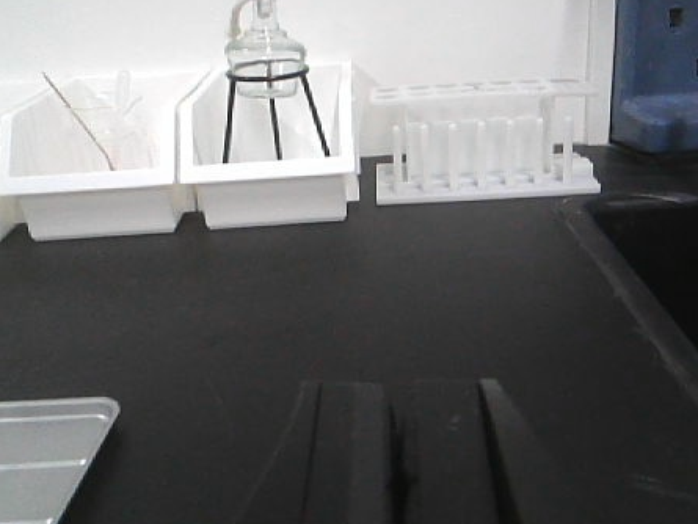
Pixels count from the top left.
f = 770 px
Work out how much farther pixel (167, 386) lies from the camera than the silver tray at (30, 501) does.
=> Approximately 3.8 in
